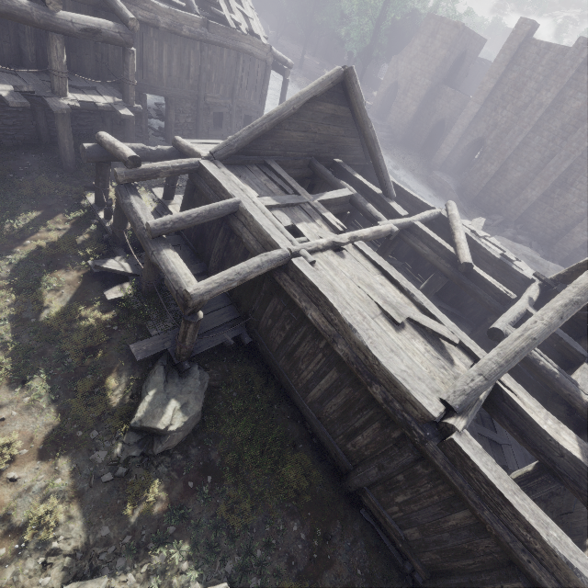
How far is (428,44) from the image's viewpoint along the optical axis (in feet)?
96.7

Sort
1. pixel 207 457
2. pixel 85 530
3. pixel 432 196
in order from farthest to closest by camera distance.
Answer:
pixel 432 196
pixel 207 457
pixel 85 530

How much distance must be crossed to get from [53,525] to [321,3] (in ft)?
171

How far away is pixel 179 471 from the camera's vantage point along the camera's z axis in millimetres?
6438

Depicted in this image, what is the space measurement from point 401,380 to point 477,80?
49.2 meters

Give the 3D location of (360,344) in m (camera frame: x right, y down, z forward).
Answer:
(1.37, 1.03, 6.04)

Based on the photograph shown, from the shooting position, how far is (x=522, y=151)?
84.8ft

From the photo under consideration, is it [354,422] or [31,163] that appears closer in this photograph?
[354,422]

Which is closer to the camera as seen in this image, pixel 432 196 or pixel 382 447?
pixel 382 447

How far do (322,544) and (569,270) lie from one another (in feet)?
31.6

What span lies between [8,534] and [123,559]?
1955 millimetres

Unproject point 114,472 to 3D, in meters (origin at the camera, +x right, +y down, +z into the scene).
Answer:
(-3.70, 3.68, 6.06)

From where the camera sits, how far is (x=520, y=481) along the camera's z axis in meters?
6.75

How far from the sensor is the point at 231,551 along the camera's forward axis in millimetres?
5875

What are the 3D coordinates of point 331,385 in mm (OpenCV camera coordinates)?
(885, 2175, 6996)

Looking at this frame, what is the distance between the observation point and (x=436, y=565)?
6.00 metres

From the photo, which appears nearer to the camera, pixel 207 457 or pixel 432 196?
pixel 207 457

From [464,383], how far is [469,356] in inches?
62.4

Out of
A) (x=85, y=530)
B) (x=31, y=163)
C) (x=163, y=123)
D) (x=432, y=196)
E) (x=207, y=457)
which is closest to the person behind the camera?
(x=85, y=530)

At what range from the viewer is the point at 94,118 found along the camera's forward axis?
12.8m

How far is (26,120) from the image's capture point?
36.6ft

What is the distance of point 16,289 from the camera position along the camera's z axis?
25.6 ft

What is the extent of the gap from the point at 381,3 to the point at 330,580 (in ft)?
157
